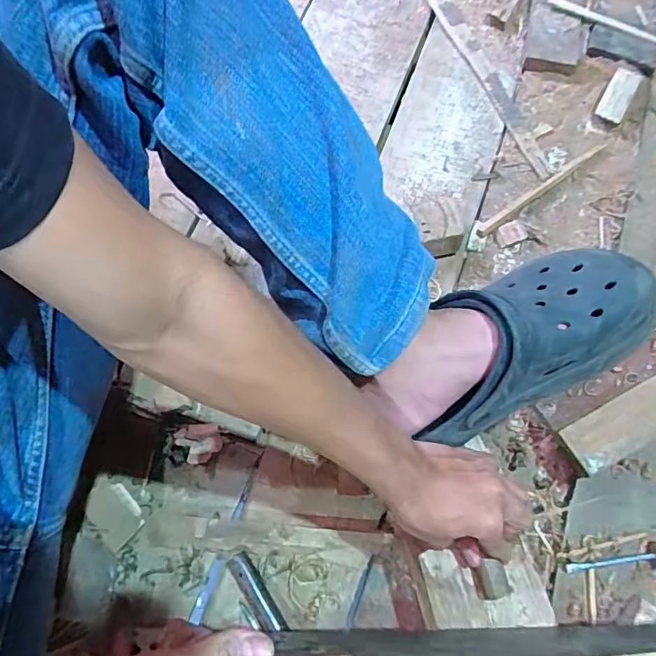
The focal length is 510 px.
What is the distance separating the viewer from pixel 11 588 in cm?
32.0

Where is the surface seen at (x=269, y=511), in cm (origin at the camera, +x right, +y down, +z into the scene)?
(-6.3, 19.7, 54.7)

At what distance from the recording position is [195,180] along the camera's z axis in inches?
12.68

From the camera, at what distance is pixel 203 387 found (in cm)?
28.9

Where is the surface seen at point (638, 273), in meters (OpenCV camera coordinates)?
(0.241, -0.042, 0.397)

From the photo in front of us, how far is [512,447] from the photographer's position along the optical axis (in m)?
0.568

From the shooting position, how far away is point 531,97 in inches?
28.81

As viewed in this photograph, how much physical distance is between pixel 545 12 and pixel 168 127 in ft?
2.322

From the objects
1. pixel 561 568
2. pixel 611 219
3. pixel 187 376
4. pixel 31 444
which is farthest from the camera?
pixel 611 219

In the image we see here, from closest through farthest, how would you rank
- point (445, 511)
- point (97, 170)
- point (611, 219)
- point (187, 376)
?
1. point (97, 170)
2. point (187, 376)
3. point (445, 511)
4. point (611, 219)

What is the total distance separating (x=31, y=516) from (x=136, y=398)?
262mm

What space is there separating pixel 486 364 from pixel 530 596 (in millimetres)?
214

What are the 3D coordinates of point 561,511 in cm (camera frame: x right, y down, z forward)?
(24.9, 19.5, 54.3)

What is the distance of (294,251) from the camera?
346 millimetres

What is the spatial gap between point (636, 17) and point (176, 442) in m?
0.877

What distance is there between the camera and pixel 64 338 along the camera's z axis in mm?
335

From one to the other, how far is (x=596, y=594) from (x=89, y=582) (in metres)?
0.512

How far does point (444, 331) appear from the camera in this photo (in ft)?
1.275

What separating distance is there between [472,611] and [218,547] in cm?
25.6

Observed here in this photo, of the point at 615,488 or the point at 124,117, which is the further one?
the point at 615,488

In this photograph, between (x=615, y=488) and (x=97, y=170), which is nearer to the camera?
(x=97, y=170)

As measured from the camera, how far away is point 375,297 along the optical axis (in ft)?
1.209

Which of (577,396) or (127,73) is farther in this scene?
(577,396)
